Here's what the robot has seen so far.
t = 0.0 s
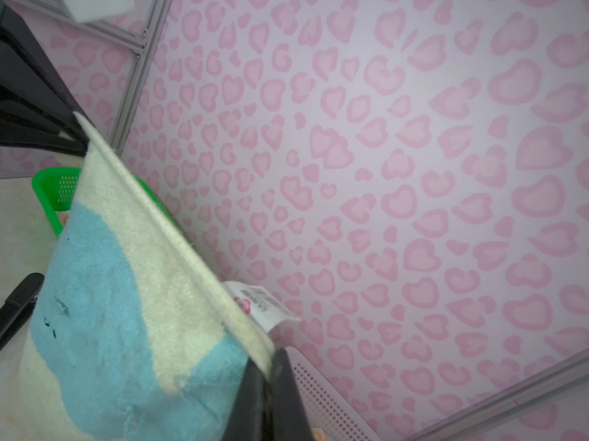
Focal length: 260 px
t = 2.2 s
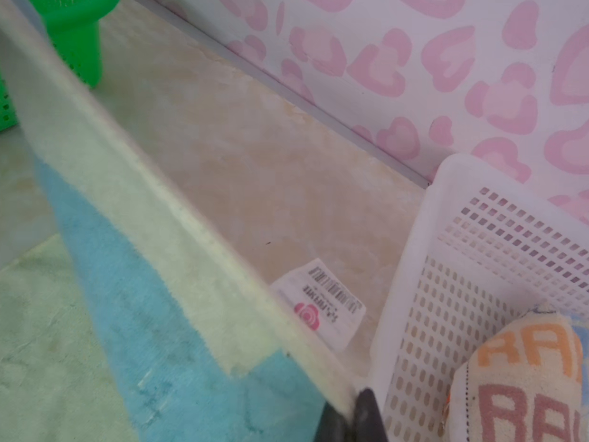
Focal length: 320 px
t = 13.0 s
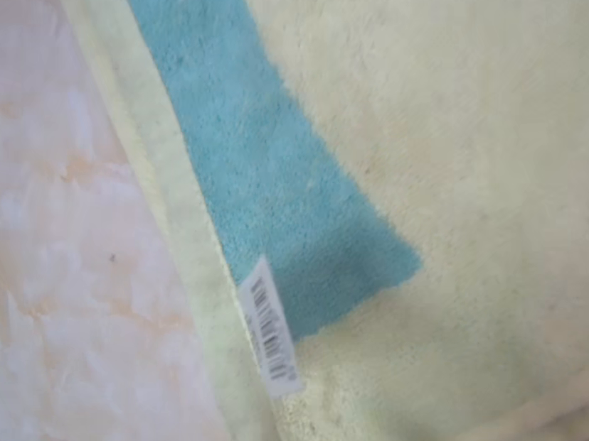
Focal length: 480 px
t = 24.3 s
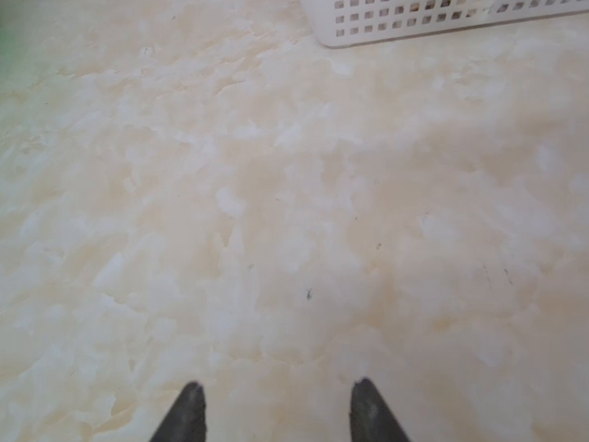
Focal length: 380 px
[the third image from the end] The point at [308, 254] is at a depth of 12.5 inches.
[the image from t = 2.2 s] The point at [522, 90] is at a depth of 11.3 inches.
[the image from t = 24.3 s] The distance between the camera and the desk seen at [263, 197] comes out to 9.9 inches.
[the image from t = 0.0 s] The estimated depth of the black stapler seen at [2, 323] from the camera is 14.3 inches.
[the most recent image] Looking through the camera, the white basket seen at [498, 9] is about 10.7 inches away.
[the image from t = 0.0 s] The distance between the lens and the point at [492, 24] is 19.1 inches.
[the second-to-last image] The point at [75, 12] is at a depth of 8.2 inches.
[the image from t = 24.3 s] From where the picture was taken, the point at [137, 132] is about 11.6 inches away.
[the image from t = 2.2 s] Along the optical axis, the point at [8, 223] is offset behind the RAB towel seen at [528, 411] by 3.0 inches.
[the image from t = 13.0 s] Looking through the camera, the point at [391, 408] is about 5.3 inches away.
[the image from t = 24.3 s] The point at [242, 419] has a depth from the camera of 7.7 inches.
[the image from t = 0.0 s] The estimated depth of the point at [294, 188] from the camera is 26.0 inches.
